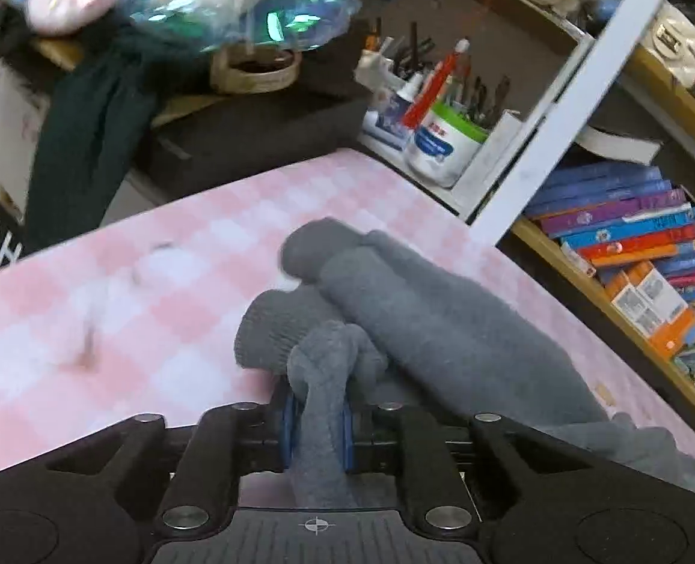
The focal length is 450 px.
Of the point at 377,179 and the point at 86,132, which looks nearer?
the point at 86,132

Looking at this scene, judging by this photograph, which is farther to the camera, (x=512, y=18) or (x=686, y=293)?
(x=512, y=18)

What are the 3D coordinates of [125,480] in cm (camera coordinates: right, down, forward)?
(-3.7, 3.4, 6.5)

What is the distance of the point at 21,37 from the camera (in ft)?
0.937

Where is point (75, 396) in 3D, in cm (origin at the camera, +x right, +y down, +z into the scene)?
(-9.6, 4.1, 13.5)

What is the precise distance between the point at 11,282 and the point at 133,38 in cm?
22.6

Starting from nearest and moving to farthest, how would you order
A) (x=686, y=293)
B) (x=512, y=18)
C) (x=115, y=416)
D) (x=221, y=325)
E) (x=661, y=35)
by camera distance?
(x=115, y=416) < (x=221, y=325) < (x=661, y=35) < (x=686, y=293) < (x=512, y=18)

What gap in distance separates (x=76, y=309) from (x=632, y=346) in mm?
666

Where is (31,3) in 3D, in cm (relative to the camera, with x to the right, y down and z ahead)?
(-24.2, -21.9, 23.4)

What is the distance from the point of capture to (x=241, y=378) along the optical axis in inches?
7.36

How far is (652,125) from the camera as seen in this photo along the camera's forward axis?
535 millimetres

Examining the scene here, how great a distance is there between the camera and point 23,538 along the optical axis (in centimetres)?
4.3

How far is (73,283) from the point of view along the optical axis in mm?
169

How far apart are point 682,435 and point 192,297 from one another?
2.074ft

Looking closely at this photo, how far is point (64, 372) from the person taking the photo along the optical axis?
13.9cm

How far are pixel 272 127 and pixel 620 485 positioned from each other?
36.9 centimetres

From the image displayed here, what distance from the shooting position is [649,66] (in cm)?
41.1

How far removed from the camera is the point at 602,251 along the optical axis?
57.0cm

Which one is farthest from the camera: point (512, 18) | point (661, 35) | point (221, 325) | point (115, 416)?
point (512, 18)

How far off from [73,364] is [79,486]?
0.335ft

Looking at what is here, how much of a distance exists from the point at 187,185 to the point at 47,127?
13.2cm

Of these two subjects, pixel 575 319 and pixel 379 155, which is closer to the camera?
pixel 575 319

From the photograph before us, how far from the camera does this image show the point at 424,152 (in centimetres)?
58.8
